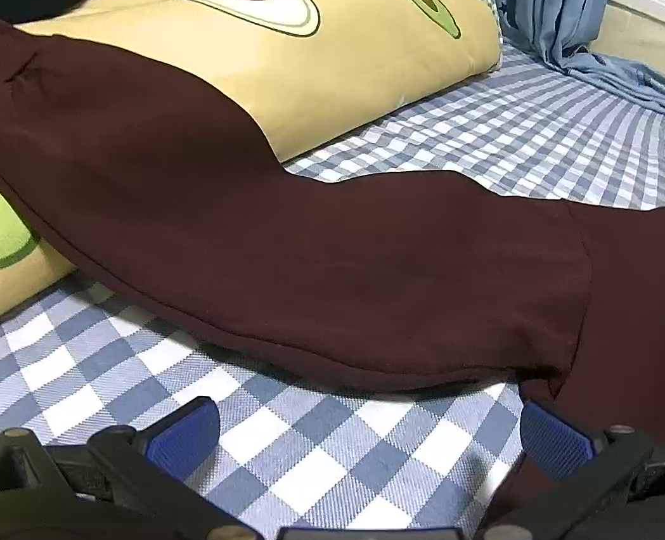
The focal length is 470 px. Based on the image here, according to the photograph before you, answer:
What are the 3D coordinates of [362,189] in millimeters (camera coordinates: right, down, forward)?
(21, -57, 329)

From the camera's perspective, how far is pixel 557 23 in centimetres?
95.4

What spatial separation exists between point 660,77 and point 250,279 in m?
1.271

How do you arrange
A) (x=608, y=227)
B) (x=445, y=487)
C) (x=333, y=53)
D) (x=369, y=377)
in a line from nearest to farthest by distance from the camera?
(x=445, y=487) < (x=369, y=377) < (x=608, y=227) < (x=333, y=53)

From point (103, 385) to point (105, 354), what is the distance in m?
0.018

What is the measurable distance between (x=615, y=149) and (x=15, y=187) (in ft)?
2.218

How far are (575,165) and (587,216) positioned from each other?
0.548 ft

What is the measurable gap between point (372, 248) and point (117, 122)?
6.49 inches

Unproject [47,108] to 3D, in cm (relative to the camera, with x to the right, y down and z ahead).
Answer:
(-16.5, -9.2, 22.2)

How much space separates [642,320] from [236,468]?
0.791 feet

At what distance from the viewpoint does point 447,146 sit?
449 mm

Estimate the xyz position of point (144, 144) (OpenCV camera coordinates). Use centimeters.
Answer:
(-10.7, -7.1, 24.5)

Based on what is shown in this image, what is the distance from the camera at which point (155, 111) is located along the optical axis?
9.99 inches

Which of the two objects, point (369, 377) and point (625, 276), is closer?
point (369, 377)

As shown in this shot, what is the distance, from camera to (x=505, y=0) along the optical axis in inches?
42.63

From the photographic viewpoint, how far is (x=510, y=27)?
1.106 metres

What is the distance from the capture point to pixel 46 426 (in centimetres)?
16.0

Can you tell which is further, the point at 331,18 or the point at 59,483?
the point at 331,18

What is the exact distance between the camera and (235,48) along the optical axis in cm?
31.1

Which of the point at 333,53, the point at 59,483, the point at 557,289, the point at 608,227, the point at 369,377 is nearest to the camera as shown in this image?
the point at 59,483

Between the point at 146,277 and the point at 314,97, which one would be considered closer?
the point at 146,277

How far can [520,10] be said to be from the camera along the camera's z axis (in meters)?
1.037

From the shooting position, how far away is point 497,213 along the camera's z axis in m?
0.317
